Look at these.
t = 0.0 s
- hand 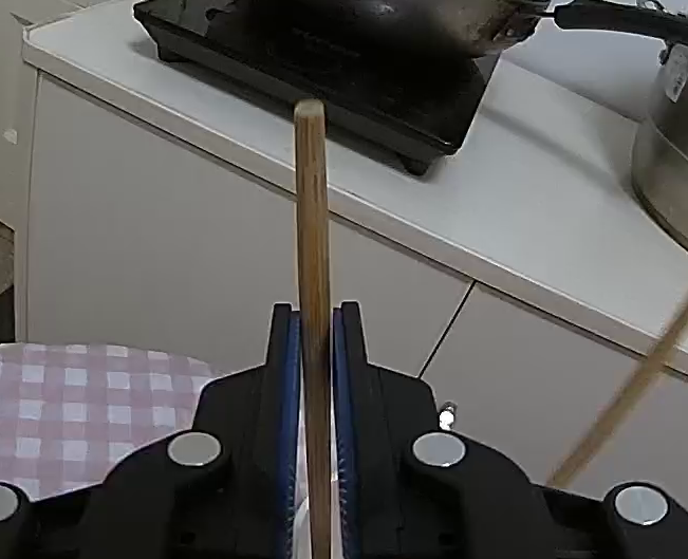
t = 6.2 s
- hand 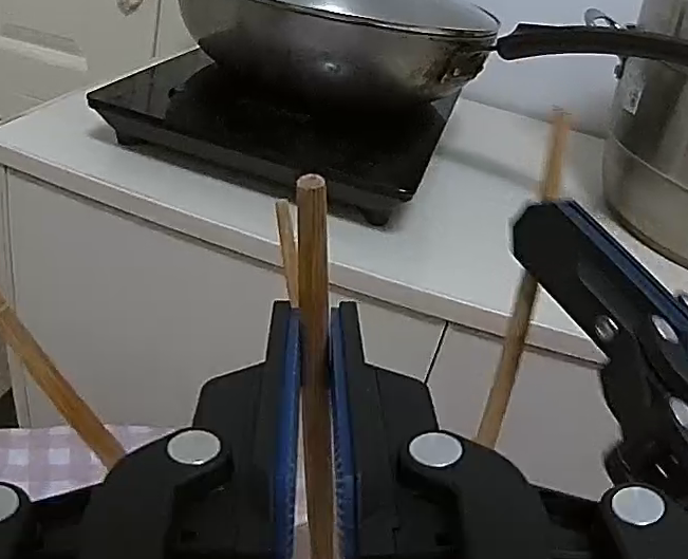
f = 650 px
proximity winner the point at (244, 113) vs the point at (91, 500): point at (91, 500)
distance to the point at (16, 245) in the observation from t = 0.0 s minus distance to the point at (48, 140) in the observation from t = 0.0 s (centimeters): 8.8
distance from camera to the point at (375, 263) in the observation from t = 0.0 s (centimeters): 45.5
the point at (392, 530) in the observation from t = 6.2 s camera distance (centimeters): 7.7
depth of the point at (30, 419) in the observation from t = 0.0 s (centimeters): 30.3
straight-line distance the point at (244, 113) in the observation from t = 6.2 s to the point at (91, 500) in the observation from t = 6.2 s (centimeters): 49.3
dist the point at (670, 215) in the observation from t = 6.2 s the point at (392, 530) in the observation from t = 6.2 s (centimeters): 53.6
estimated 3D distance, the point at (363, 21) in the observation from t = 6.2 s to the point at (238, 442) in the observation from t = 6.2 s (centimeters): 43.3
